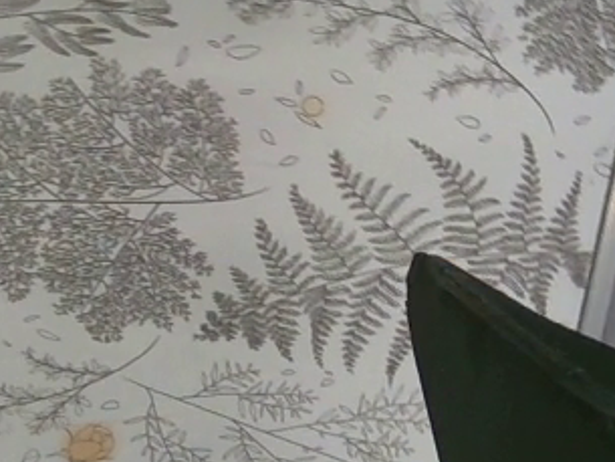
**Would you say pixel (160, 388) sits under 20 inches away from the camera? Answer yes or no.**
Yes.

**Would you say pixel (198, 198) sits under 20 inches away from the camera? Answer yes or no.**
Yes.

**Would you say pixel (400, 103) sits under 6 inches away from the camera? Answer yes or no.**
No.

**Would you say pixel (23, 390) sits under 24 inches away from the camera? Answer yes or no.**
Yes.

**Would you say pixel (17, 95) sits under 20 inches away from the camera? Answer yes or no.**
Yes.

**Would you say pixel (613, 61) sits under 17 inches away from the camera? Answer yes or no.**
Yes.

